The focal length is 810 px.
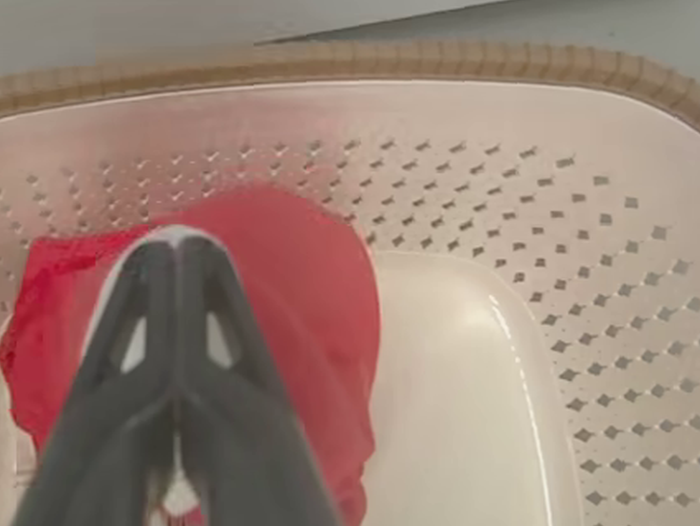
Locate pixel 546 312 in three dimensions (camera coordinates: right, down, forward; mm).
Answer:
(84, 21, 383)

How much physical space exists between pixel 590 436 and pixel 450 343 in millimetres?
69

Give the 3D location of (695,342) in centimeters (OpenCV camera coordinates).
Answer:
(12.2, 2.8, 32.2)

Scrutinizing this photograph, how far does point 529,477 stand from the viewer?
382 mm

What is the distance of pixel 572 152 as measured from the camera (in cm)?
30.2

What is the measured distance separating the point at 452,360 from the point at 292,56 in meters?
0.19

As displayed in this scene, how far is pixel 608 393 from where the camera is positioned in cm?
36.7

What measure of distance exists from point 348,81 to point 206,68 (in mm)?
45

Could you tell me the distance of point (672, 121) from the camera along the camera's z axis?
0.28 metres

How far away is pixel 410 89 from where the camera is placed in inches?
10.49

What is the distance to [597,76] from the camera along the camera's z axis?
0.880 feet

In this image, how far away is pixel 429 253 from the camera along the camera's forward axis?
1.233ft

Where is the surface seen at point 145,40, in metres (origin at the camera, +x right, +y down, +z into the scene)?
(-0.090, -0.099, 0.349)

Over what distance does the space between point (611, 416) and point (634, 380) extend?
0.02 m

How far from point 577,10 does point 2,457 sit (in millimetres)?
354

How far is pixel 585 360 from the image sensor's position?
37.2 centimetres

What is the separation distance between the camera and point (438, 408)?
15.06 inches
